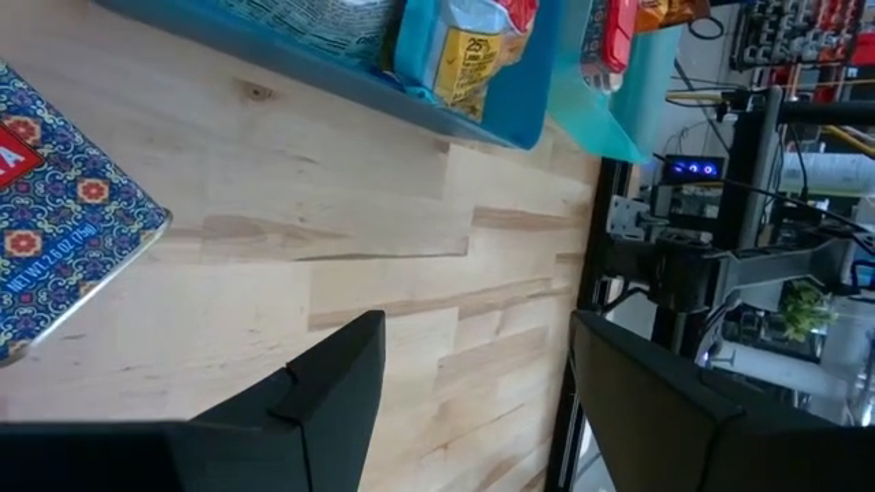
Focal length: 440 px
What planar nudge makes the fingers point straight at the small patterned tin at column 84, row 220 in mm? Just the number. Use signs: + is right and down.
(-119, -18)
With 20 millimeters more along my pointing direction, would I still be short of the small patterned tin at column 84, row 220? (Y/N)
Y
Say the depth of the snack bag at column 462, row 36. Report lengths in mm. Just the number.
180
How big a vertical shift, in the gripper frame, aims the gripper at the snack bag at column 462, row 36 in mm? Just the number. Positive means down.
-76
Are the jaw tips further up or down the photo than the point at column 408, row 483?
up
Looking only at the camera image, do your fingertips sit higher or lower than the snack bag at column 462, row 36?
lower
